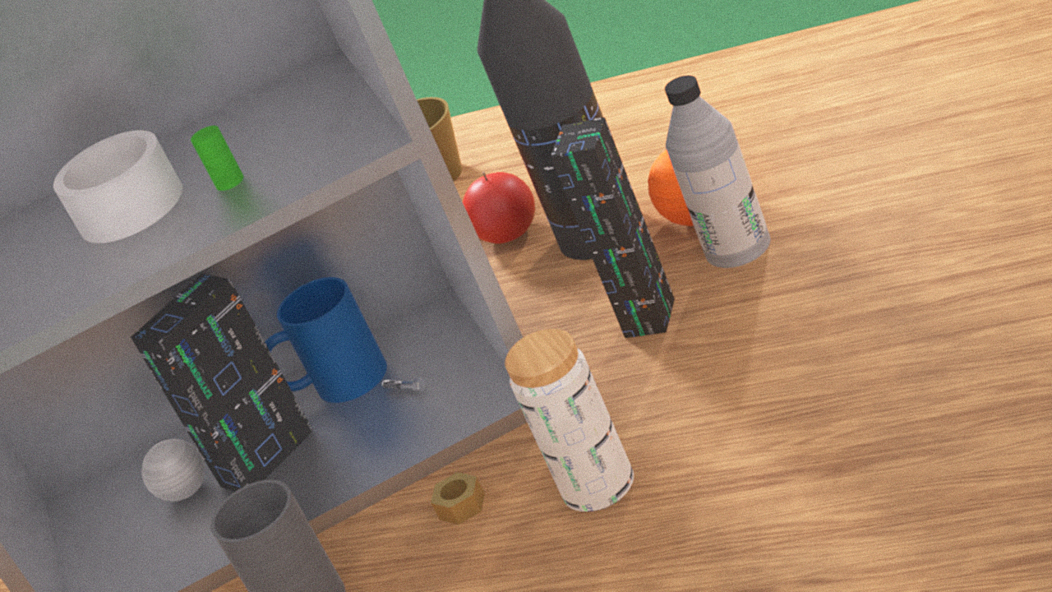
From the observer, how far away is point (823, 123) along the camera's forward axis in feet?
5.935

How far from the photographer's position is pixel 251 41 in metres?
1.596

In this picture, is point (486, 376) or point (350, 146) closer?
point (350, 146)

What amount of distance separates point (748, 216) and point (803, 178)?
0.129 metres

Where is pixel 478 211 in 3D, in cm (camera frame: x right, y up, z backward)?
(-4.8, 8.5, -180.2)

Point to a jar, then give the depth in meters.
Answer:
(569, 420), 1.397 meters

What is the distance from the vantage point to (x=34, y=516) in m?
1.639

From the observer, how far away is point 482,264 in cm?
149.8

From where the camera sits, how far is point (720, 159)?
5.252 ft

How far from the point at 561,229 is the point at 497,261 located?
0.097 metres

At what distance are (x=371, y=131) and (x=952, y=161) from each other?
56.5 cm

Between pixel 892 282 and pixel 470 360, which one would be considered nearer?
pixel 892 282

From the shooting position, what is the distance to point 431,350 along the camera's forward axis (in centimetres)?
169.9

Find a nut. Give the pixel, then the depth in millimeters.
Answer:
(458,498), 1499 millimeters

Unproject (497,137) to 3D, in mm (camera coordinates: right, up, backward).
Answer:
(-32, 179, -2030)

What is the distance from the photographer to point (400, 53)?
4410 mm

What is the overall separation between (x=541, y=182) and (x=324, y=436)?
31.9 centimetres

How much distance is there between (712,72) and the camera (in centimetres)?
197.5

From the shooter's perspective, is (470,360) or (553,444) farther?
(470,360)
